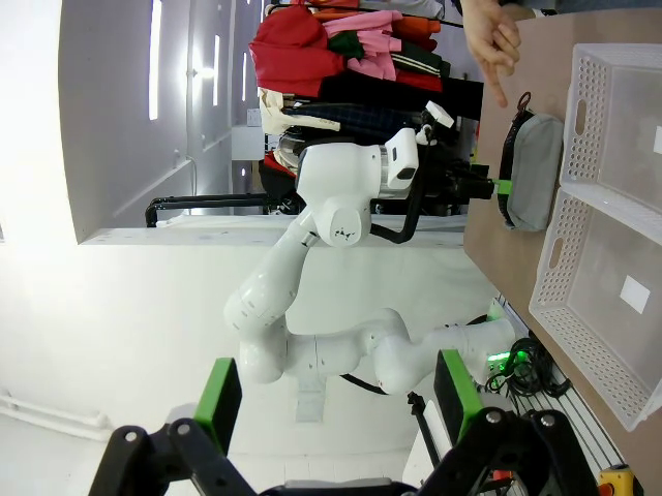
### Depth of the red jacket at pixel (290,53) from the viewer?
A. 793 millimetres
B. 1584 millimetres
B

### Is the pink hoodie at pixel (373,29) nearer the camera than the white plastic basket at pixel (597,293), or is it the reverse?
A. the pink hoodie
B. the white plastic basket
B

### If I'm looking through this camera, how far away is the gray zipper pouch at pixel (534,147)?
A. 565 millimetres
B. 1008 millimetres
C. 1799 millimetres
A

